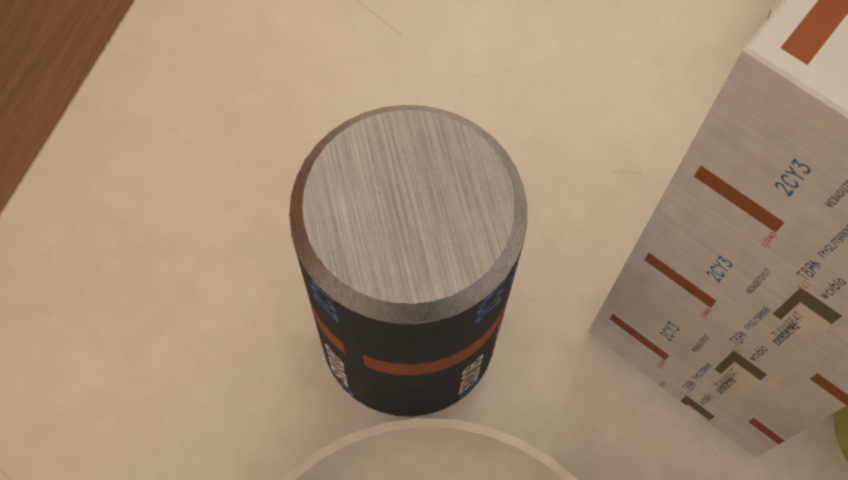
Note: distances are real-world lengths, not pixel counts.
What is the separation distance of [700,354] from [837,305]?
83 mm

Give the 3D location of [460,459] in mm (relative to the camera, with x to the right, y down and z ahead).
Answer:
(12, 75, 350)

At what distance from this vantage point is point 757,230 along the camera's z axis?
258 millimetres

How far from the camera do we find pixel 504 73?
0.436 metres

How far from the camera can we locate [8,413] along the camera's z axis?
0.378m

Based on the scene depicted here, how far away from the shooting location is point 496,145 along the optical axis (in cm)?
28.9

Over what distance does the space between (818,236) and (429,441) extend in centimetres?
15.3

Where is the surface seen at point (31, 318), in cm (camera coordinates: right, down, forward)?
(-15.1, 3.0, 39.2)

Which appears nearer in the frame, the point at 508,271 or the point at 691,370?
the point at 508,271

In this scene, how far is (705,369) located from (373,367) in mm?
114

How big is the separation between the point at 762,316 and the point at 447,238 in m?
0.094

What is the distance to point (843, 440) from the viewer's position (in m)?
0.374

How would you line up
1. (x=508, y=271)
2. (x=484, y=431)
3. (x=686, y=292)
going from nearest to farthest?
1. (x=508, y=271)
2. (x=686, y=292)
3. (x=484, y=431)

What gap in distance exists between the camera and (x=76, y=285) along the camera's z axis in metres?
0.397

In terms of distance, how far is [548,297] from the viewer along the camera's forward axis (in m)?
0.398

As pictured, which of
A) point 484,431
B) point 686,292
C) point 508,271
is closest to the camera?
point 508,271

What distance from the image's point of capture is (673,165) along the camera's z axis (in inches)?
16.57

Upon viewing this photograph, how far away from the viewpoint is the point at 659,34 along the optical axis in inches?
17.52

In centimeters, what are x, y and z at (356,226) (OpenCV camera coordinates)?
(-1.8, -0.4, 27.6)

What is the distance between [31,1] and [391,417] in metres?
0.306

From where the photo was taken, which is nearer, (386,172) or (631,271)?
(386,172)

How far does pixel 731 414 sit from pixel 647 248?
0.294 ft

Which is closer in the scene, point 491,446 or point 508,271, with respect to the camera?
point 508,271
